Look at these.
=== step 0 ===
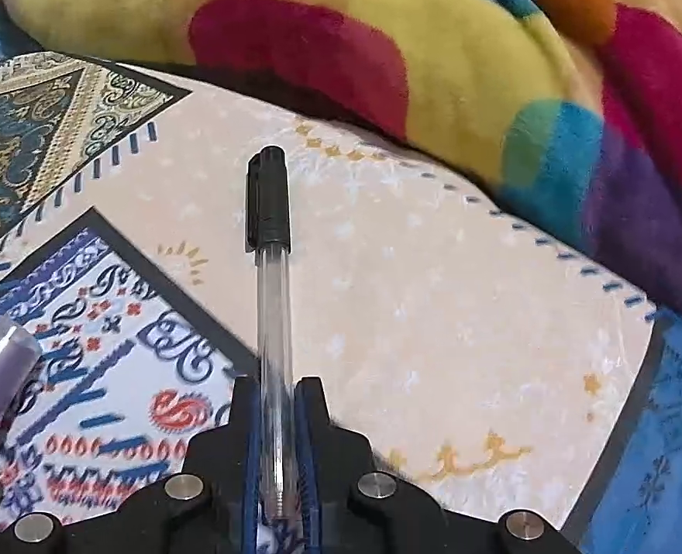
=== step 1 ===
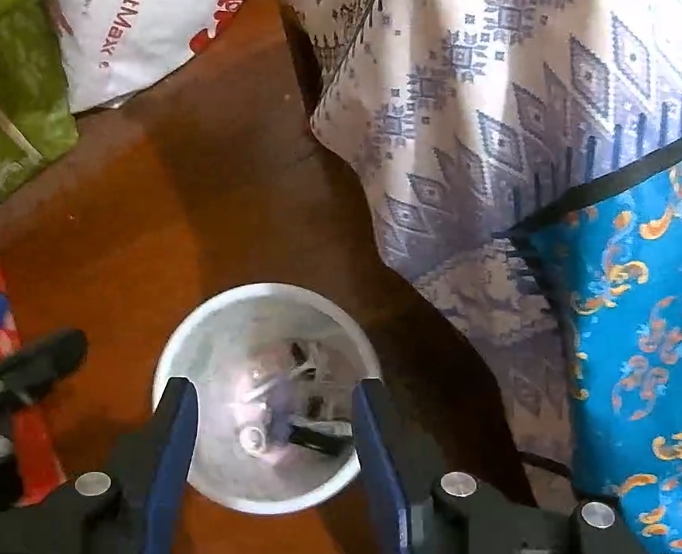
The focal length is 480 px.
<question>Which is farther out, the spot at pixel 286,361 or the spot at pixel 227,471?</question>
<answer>spot at pixel 286,361</answer>
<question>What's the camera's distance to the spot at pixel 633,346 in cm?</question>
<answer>14.5</answer>
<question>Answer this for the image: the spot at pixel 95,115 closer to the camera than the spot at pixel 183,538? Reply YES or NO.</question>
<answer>NO.</answer>
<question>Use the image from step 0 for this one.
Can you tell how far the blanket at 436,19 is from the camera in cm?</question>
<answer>21.7</answer>
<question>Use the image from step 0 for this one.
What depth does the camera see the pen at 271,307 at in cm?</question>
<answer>14.2</answer>
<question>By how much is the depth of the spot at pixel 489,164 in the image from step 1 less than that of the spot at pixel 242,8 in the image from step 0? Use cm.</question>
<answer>6.0</answer>
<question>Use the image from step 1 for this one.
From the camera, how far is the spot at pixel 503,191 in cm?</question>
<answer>17.5</answer>
